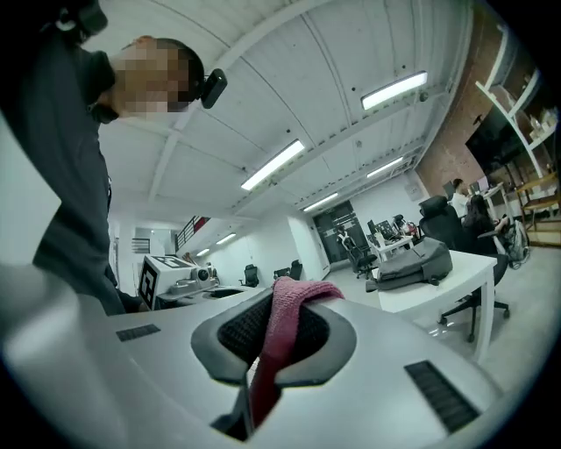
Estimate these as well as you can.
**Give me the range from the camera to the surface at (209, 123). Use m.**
1.4 meters

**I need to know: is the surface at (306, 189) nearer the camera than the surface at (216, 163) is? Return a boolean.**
false

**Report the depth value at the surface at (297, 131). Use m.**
1.9 meters

